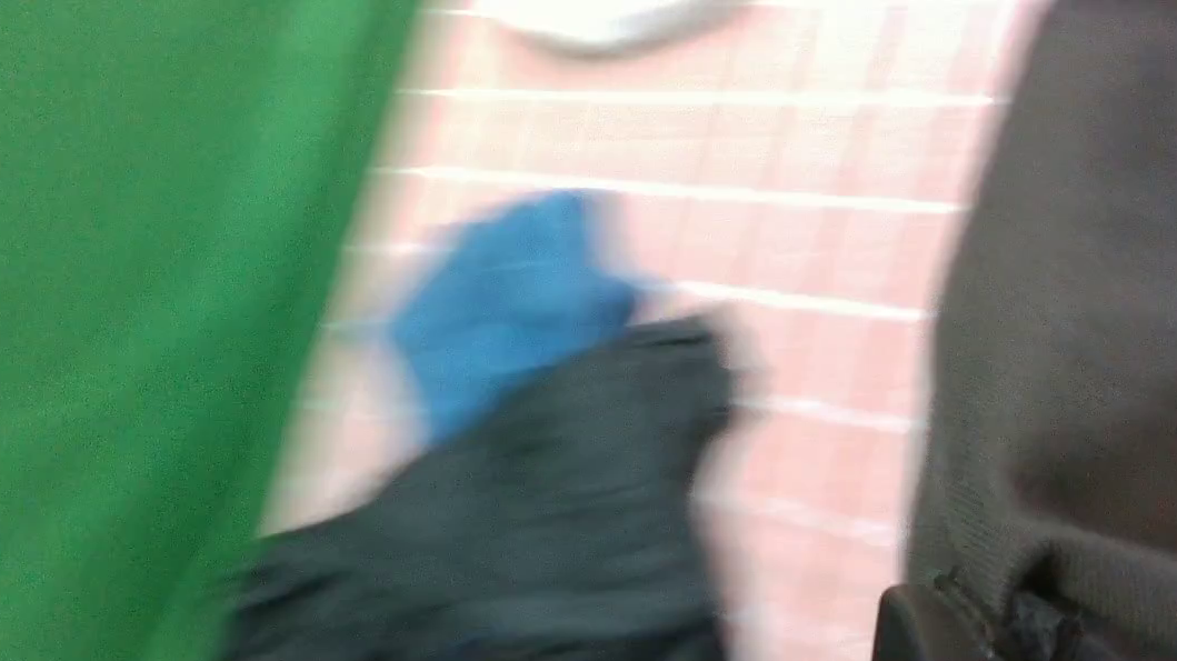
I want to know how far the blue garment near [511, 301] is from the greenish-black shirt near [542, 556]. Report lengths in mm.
About 127 mm.

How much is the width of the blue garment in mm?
About 133 mm.

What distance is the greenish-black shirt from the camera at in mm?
About 465 mm.

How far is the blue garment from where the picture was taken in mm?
About 497 mm.

